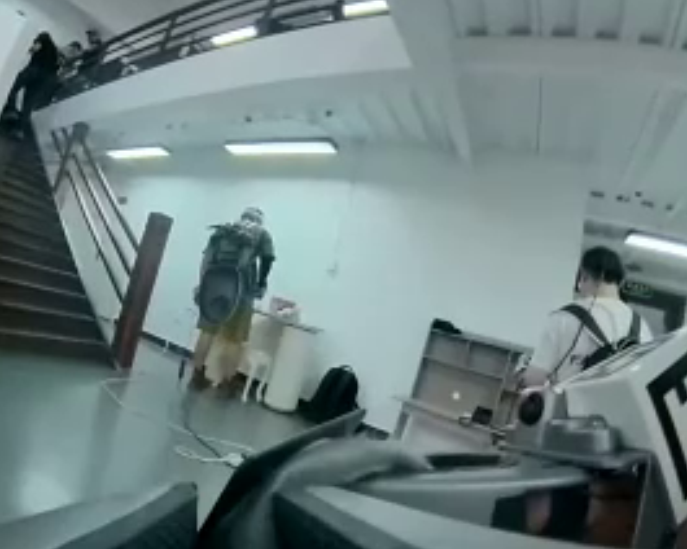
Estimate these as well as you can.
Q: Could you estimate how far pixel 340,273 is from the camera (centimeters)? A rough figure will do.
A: 347
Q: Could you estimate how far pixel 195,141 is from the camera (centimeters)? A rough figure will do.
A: 424
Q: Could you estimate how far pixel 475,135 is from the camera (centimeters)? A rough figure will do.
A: 313
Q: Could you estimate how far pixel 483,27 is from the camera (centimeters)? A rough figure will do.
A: 208
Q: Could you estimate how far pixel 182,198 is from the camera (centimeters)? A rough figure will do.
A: 430
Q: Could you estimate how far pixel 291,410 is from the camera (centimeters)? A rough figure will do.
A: 303
